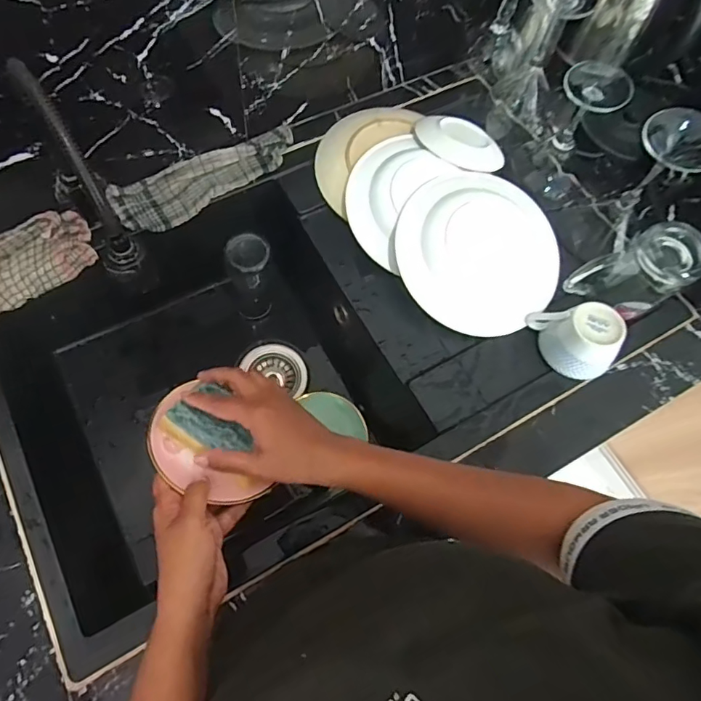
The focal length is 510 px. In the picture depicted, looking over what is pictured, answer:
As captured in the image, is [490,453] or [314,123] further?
[314,123]

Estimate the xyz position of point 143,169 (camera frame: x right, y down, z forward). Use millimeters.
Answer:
(-294, -257, 681)

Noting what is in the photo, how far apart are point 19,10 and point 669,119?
66.8 cm

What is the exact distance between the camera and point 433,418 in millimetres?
633

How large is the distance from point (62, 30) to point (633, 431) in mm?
1355

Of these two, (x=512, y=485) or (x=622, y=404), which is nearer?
(x=512, y=485)

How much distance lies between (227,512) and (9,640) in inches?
10.70

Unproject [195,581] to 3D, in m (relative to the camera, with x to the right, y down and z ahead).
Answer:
(-0.120, 0.177, 0.390)

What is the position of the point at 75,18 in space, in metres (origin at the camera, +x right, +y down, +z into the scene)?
(-0.274, -0.331, 0.465)

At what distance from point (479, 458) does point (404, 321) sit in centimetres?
19.0

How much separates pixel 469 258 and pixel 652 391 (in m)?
0.28

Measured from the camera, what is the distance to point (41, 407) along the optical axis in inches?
29.87

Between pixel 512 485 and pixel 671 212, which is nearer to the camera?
pixel 512 485

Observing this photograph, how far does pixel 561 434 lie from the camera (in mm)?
642

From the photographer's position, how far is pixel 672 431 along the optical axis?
119.3 centimetres

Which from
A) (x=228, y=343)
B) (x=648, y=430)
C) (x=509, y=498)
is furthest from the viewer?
(x=648, y=430)

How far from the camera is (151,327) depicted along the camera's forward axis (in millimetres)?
835

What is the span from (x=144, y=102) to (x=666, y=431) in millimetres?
1227

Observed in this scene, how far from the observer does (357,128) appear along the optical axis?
74.3cm

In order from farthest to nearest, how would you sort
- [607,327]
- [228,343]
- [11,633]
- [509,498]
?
[228,343], [607,327], [11,633], [509,498]

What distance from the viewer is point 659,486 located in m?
1.30

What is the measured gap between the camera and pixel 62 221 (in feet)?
2.11

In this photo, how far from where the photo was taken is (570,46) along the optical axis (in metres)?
0.86
